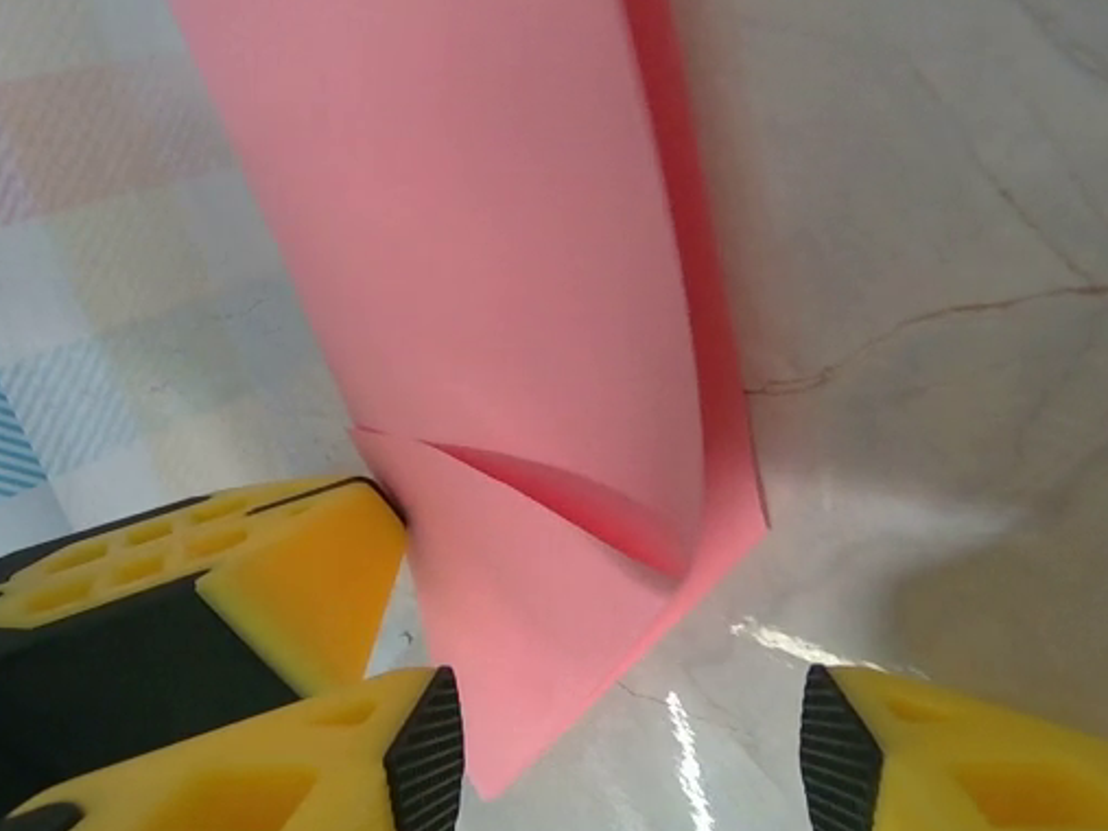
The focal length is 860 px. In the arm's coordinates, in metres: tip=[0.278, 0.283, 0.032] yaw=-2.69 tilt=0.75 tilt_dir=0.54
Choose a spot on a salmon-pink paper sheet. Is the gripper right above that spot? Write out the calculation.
Salmon-pink paper sheet: at (425, 38)
Spot straight below the gripper: (751, 600)
Error right in the image ≈ -0.049 m
Error up in the image ≈ 0.062 m
Image right, in the arm's axes = (cos(yaw), sin(yaw)) = (cos(-2.69), sin(-2.69)) = (-0.900, -0.436)
Image up, in the arm's axes = (-sin(yaw), cos(yaw)) = (0.436, -0.900)
Move = error right × image right + error up × image up = -0.049 × (-0.900, -0.436) + 0.062 × (0.436, -0.900) = (0.071, -0.034) m
New position = tip + move = (0.278, 0.283) + (0.071, -0.034) = (0.349, 0.249) m
Distance to move = √(0.071² + (-0.034)²) = 0.079 m
Lined up (within 0.02 m)? 0.079 ≥ 0.02, so no
